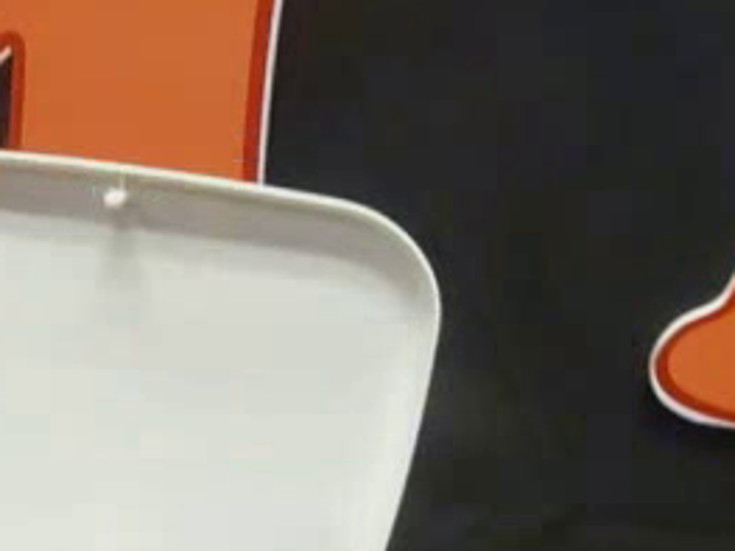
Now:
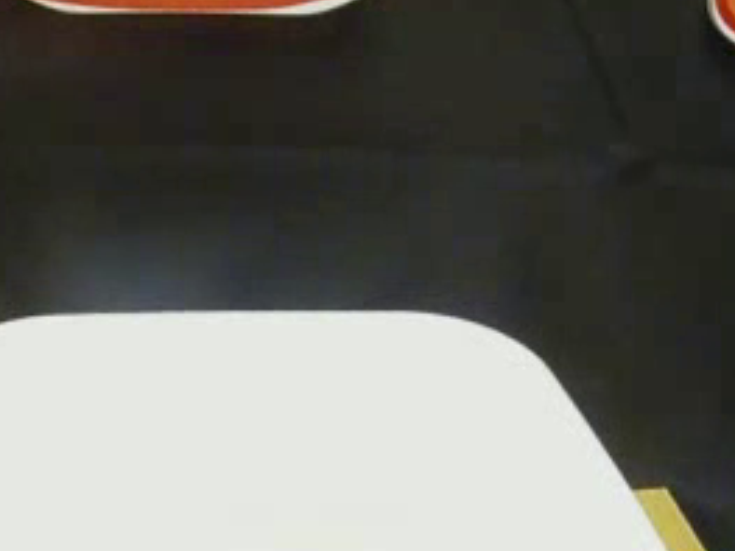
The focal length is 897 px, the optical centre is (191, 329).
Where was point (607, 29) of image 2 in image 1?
[541, 379]
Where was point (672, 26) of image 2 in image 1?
[614, 379]
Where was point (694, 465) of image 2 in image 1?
out of view
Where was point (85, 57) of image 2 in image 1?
hidden
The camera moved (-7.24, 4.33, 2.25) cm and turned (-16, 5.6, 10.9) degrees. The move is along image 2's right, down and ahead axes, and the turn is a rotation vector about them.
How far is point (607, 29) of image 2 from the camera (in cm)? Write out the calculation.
In image 1: (541, 379)
Lens distortion: too large to triangulate
Estimated depth ≈ 32.8 cm
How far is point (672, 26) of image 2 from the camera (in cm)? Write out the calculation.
In image 1: (614, 379)
Lens distortion: too large to triangulate
Estimated depth ≈ 32.4 cm
